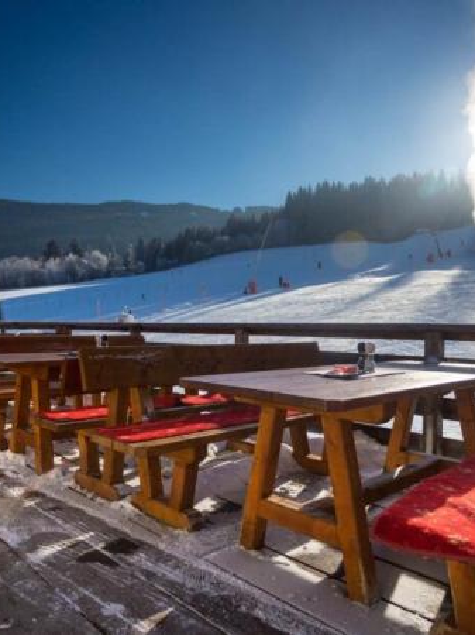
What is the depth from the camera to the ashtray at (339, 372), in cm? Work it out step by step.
Edge pixels: (322, 373), (361, 373)
Physical size across the view ≈ 19.6 cm
Apparent size = 361 − 322 = 39 px
Focal length ≈ 500 px
Depth = focal length × physical size ÷ apparent size = 500 × 19.6 ÷ 39 = 251.3 cm
